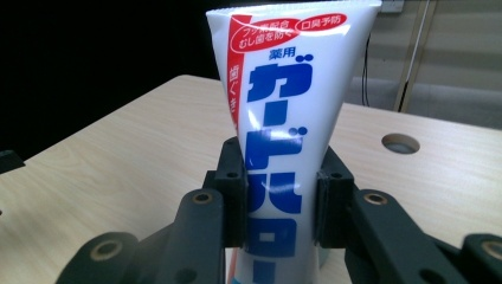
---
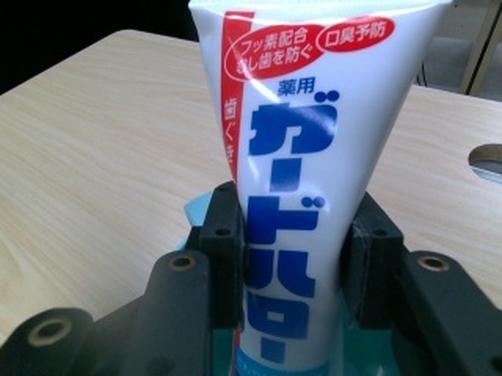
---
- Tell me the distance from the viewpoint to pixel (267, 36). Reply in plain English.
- The depth of pixel (267, 36) is 2.8 in.
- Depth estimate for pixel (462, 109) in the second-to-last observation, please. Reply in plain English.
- The distance from the camera to pixel (462, 109) in the second-to-last observation is 51.3 in.
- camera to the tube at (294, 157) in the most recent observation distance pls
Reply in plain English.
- The picture puts the tube at (294, 157) in the most recent observation at a depth of 3.0 in.
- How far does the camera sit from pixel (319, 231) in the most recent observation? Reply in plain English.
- Pixel (319, 231) in the most recent observation appears at a camera distance of 3.2 in.
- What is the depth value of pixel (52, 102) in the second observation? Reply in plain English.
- Pixel (52, 102) in the second observation lies at roughly 16.3 in from the camera.
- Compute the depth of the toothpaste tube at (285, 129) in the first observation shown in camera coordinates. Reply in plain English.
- Along the camera's viewing axis, the toothpaste tube at (285, 129) in the first observation shown is 3.1 in out.
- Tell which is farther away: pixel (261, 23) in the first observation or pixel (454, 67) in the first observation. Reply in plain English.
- Comparing pixel (454, 67) in the first observation and pixel (261, 23) in the first observation, the more distant object is pixel (454, 67) in the first observation.
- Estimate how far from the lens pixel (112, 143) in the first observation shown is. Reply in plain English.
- Along the camera's viewing axis, pixel (112, 143) in the first observation shown is 18.4 in out.
